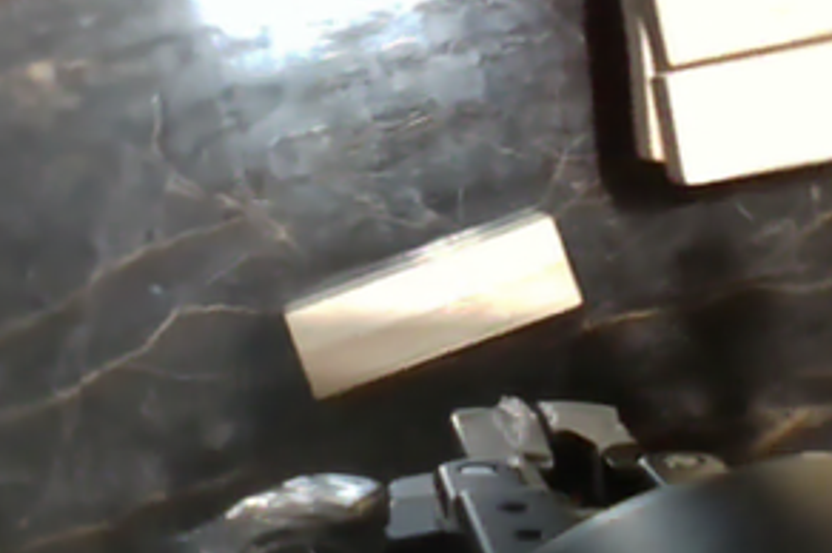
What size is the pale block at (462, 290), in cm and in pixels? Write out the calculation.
Real size: about 7.5 cm
Endpoints: (296, 350), (564, 254)
Size in pixels = sqrt((564 - 296)^2 + (350 - 254)^2) = 285 px
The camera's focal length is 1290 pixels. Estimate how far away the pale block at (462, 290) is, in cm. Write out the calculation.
Distance from the camera = focal length * real size / size in pixels = 1290 * 7.5 / 285 = 33.9 cm
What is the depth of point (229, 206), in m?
0.352
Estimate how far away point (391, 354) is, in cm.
34.0
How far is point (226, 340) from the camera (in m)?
0.353
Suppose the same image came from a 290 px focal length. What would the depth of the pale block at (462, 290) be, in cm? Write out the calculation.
Distance from the camera = focal length * real size / size in pixels = 290 * 7.5 / 285 = 7.6 cm
